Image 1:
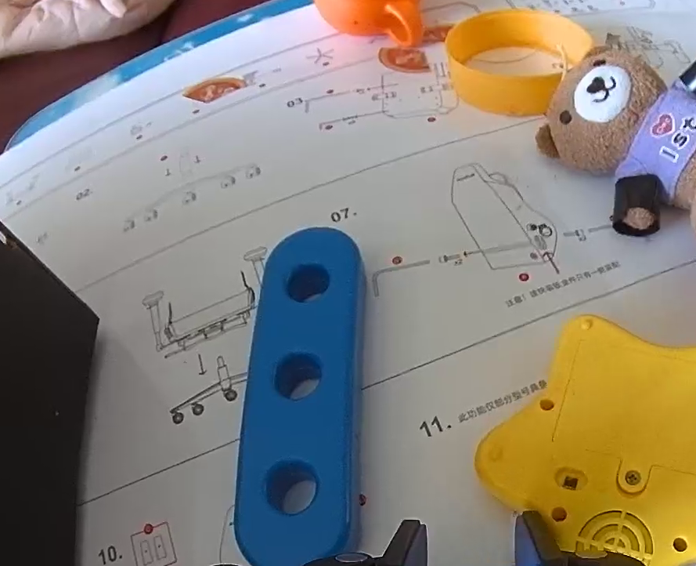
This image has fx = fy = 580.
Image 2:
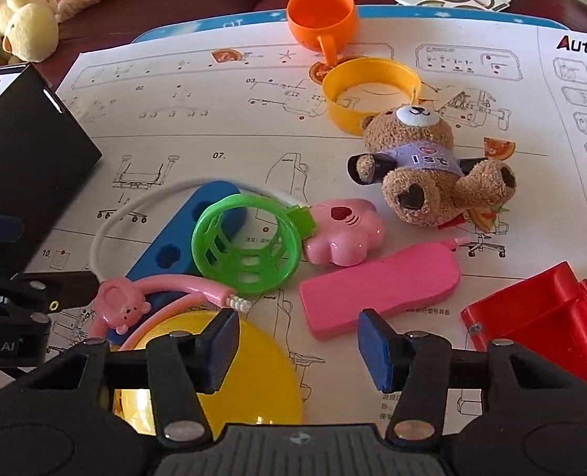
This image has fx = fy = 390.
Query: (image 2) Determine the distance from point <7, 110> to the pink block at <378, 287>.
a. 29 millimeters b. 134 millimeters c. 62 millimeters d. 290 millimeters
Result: d
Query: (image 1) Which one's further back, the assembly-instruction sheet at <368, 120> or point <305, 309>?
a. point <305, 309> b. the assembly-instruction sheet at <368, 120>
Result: b
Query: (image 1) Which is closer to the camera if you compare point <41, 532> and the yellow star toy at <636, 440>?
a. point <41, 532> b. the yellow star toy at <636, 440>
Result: b
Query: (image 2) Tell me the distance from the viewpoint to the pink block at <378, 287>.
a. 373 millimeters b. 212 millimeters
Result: b
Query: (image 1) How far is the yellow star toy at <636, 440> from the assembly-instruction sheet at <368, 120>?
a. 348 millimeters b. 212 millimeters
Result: b
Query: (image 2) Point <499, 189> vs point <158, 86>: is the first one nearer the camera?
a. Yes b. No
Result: a
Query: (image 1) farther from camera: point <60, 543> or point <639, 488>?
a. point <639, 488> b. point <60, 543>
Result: b
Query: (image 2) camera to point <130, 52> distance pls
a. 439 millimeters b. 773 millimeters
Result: a
